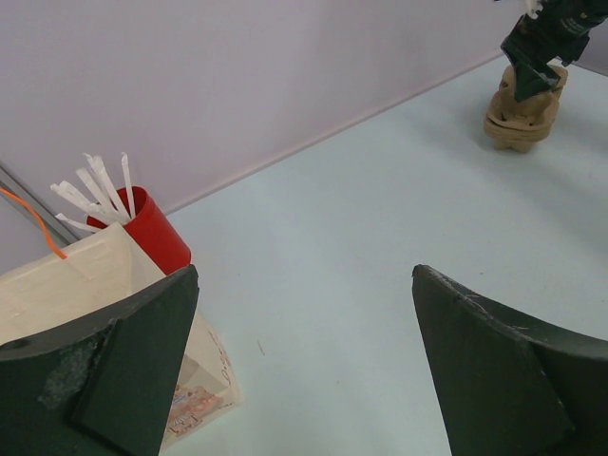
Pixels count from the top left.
What distance is the spot at x=404, y=417 from the camera at? Answer: 43 cm
The spot at x=301, y=14 is how far from the camera? Answer: 67 cm
Identify the one closer to the camera: the spot at x=199, y=78 or the spot at x=461, y=118. Answer: the spot at x=199, y=78
Depth estimate for the spot at x=234, y=169, please. Answer: 81 cm
